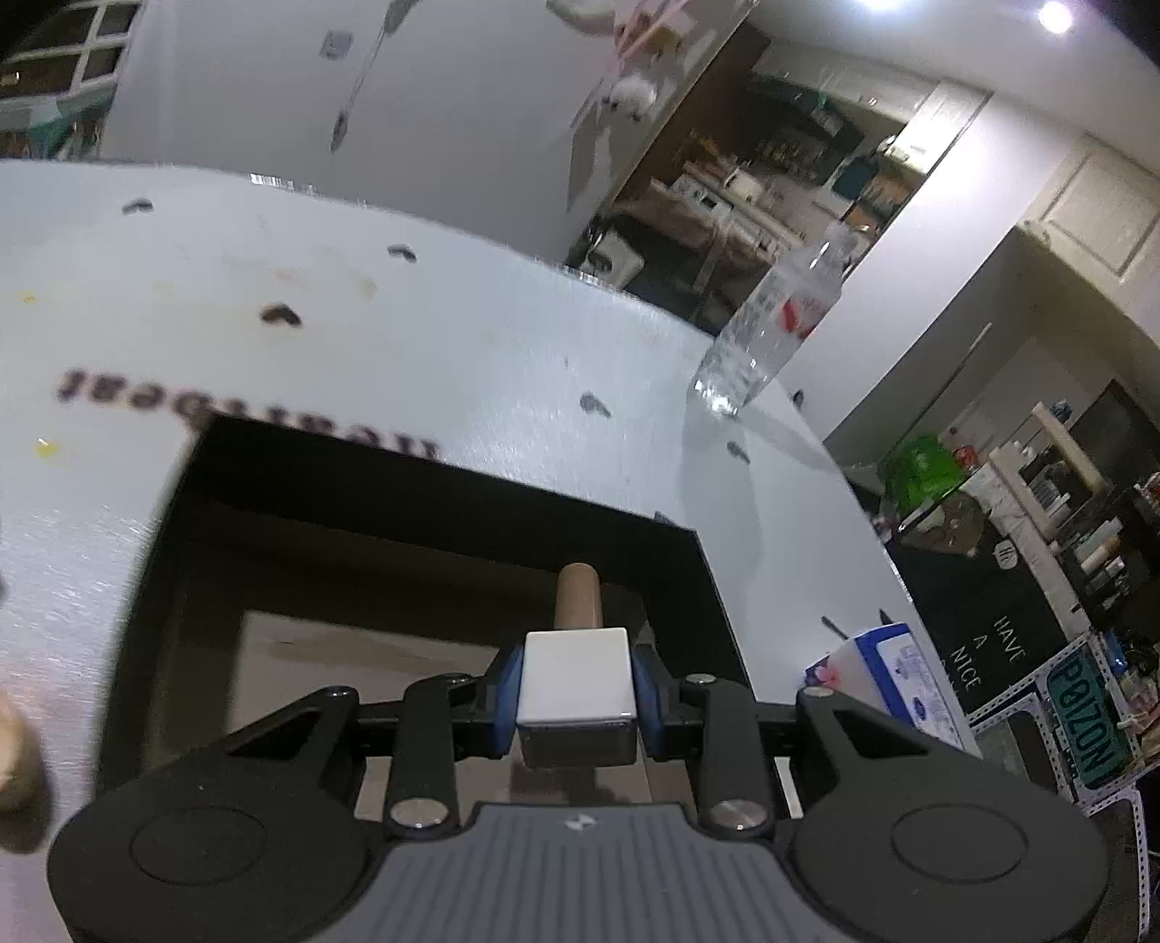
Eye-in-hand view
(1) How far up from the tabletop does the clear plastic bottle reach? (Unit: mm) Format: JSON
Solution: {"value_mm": 202}
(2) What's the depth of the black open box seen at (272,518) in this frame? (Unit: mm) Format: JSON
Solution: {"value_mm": 178}
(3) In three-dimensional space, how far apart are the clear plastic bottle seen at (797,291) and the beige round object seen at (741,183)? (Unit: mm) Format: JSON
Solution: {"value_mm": 2445}
